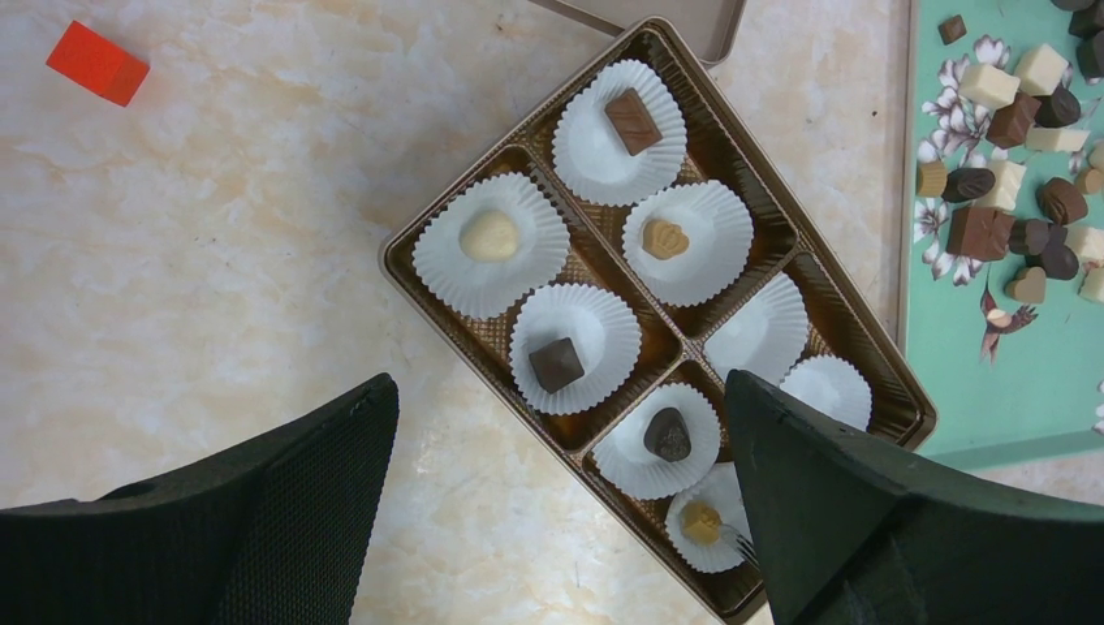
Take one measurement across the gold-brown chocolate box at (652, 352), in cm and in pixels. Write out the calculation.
Actual size: about 20.0 cm
Edge pixels: (549, 447), (804, 216)
Apparent size = sqrt((804 - 549)^2 + (447 - 216)^2) = 344 px
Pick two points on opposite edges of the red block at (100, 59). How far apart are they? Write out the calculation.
Actual size: about 2.5 cm
Edge pixels: (84, 88), (111, 42)
Apparent size = sqrt((111 - 84)^2 + (88 - 42)^2) = 53 px
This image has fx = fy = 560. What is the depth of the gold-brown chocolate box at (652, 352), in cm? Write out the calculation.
Depth = focal length * actual size / apparent size = 560 * 20.0 / 344 = 32.6 cm
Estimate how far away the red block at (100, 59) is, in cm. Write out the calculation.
Depth = focal length * actual size / apparent size = 560 * 2.5 / 53 = 26.4 cm
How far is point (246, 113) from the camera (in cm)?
30.4
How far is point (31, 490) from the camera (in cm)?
30.3
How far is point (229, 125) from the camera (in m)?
0.30
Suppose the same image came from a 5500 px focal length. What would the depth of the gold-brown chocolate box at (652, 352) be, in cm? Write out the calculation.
Depth = focal length * actual size / apparent size = 5500 * 20.0 / 344 = 319.8 cm
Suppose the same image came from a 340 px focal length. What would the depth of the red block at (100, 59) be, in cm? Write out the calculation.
Depth = focal length * actual size / apparent size = 340 * 2.5 / 53 = 16.0 cm
